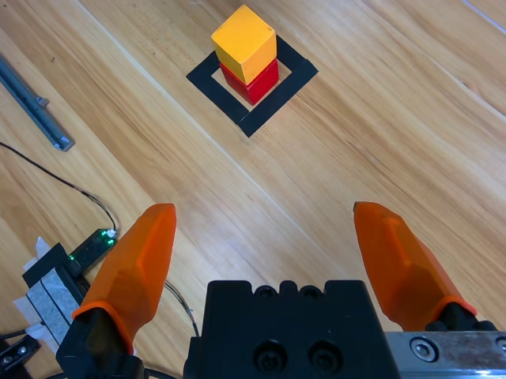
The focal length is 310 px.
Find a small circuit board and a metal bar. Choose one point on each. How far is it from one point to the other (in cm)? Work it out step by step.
Small circuit board: at (86, 248), depth ≈ 32.1 cm
Metal bar: at (32, 103), depth ≈ 34.6 cm
Offset in the image plane ≈ 17.7 cm
Depth offset = 34.6 - 32.1 = 2.5 cm
Straight-line distance = √(offset in the image plane² + depth offset²) = √(17.7² + 2.5²) = 17.9 cm
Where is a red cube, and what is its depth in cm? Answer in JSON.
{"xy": [255, 81], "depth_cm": 29.5}
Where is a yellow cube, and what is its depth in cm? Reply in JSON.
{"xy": [243, 35], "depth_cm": 25.5}
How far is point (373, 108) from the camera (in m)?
0.32
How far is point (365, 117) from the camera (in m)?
0.32
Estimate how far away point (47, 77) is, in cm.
36.4
